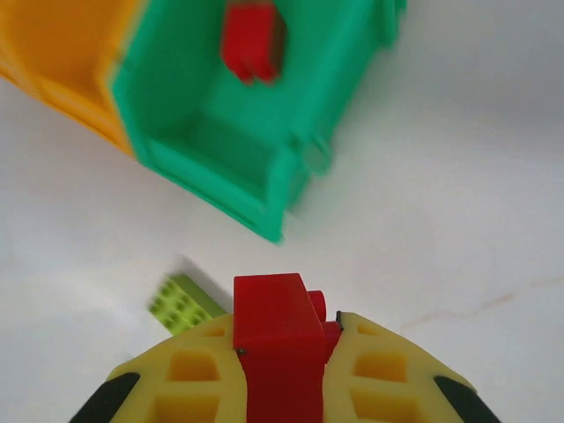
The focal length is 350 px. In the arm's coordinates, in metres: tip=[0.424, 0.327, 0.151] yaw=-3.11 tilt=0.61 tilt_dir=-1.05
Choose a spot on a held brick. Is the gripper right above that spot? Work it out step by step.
Held brick: pixel (278, 335)
Where the gripper would land: (351, 276)
Error right in the image ≈ 0.006 m (as if seen from straight overhead; perspective puts the point's pixel left of the landing spot)
Error up in the image ≈ 0.007 m (as if seen from straight overhead; perspective puts the point's pixel below the landing spot)
Image right, in the arm's axes = (cos(yaw), sin(yaw)) = (cos(-3.11), sin(-3.11)) = (-1.000, -0.032)
Image up, in the arm's axes = (-sin(yaw), cos(yaw)) = (0.032, -1.000)
Move = error right * image right + error up * image up = 0.006 * (-1.000, -0.032) + 0.007 * (0.032, -1.000) = (-0.006, -0.007) m
New position = tip + move = (0.424, 0.327) + (-0.006, -0.007) = (0.418, 0.320) m
Distance to move = sqrt((-0.006)^2 + (-0.007)^2) = 0.009 m
Lined up (within 0.02 m)? 0.009 < 0.02, so yes
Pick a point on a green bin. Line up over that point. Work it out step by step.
Green bin: pixel (220, 167)
Where the gripper would land: (351, 276)
Error right in the image ≈ -0.078 m
Error up in the image ≈ 0.069 m
Image right, in the arm's axes = (cos(yaw), sin(yaw)) = (cos(-3.11), sin(-3.11)) = (-1.000, -0.032)
Image up, in the arm's axes = (-sin(yaw), cos(yaw)) = (0.032, -1.000)
Move = error right * image right + error up * image up = -0.078 * (-1.000, -0.032) + 0.069 * (0.032, -1.000) = (0.080, -0.067) m
New position = tip + move = (0.424, 0.327) + (0.080, -0.067) = (0.504, 0.260) m
Distance to move = sqrt(0.080^2 + (-0.067)^2) = 0.104 m
Lined up already (within 0.02 m)? 0.104 >= 0.02, so no
